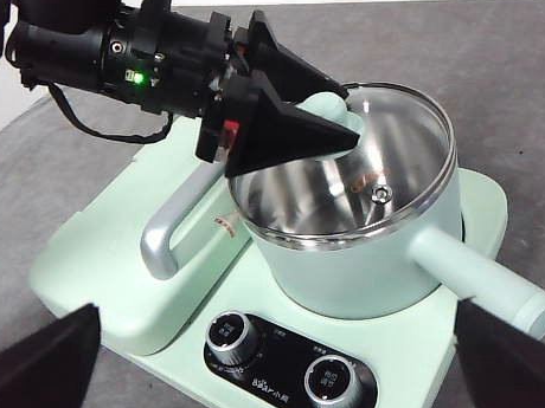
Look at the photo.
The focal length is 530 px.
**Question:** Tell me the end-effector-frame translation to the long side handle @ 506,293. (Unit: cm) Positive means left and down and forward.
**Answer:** [-11.9, 7.9, 13.7]

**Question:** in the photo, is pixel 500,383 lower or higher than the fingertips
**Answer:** Lower

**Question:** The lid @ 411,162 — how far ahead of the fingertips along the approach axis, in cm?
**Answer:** 24.8

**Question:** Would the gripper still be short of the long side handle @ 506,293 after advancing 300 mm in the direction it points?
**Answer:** No

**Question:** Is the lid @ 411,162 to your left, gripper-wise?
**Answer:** No

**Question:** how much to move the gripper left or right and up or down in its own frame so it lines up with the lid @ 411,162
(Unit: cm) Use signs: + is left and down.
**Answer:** [-9.3, 4.3]

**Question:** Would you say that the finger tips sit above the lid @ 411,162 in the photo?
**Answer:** No

